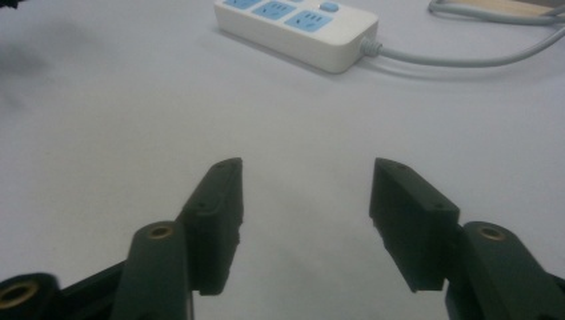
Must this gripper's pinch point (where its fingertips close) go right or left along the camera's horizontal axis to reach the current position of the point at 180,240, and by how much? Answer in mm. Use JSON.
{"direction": "left", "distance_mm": 31}

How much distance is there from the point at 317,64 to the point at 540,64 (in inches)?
7.85

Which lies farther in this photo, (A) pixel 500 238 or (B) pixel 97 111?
(B) pixel 97 111

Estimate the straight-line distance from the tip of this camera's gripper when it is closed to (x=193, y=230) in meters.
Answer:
0.05

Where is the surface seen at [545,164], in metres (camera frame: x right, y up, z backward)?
(0.173, -0.003, -0.189)

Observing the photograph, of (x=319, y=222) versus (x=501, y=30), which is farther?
(x=501, y=30)

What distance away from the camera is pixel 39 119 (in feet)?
0.79

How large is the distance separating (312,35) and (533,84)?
190 millimetres

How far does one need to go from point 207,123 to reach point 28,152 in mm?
135

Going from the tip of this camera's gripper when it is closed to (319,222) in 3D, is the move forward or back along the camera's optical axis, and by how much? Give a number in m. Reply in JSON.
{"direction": "forward", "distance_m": 0.058}

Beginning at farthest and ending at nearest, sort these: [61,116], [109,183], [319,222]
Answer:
[61,116] → [109,183] → [319,222]

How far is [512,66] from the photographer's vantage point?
259 mm

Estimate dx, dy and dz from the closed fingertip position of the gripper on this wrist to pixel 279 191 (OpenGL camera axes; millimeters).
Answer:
(-11, -13, -72)

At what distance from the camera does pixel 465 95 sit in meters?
0.24

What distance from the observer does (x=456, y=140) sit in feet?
0.67

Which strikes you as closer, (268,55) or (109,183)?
(109,183)

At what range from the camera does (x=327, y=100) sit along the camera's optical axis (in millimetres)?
239

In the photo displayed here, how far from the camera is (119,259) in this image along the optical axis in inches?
6.33

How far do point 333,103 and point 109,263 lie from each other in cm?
18.9

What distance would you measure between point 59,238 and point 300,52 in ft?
0.75

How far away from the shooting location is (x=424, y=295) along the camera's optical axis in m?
0.14

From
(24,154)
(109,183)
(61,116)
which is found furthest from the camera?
(61,116)

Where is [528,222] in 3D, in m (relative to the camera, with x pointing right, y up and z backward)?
(0.141, -0.036, -0.164)

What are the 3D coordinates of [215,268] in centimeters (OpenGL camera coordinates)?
(-1.6, -2.7, -7.1)

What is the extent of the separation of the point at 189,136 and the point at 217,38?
149 millimetres

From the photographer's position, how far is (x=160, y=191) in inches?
7.44

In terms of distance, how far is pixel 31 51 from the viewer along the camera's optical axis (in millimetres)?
313
